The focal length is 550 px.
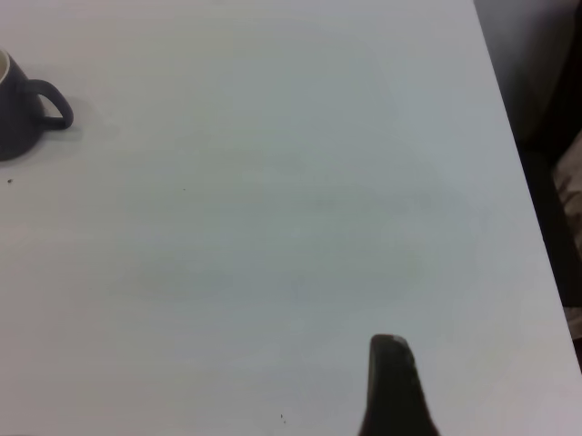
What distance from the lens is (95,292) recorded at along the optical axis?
49.0 centimetres

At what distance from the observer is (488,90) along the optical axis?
2.053 feet

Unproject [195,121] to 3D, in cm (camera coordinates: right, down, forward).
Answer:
(-9.6, -10.9, 59.2)

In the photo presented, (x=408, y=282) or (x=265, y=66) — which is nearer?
(x=408, y=282)

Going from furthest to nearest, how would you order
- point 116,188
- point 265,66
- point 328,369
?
point 265,66 → point 116,188 → point 328,369

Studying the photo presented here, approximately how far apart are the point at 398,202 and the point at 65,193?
32.6cm

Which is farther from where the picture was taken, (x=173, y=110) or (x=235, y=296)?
(x=173, y=110)

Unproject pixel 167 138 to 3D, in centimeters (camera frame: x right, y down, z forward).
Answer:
(-12.3, -8.8, 57.8)

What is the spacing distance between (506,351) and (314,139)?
0.28 metres

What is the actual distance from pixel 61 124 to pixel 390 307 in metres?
0.38

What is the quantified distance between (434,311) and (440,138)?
0.20 meters

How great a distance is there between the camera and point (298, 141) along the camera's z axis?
22.94 inches

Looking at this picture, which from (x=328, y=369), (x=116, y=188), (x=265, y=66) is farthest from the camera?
(x=265, y=66)

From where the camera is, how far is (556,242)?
2.727 ft

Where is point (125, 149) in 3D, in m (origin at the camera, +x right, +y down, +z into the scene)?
(-0.164, -0.075, 0.570)

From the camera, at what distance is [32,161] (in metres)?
0.56

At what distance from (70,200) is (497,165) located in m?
0.43

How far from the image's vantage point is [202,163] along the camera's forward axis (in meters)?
0.56

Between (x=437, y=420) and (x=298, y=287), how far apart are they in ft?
0.52

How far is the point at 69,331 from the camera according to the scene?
1.549 feet

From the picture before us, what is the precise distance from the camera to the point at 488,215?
543 mm

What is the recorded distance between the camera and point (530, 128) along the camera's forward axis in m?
0.98
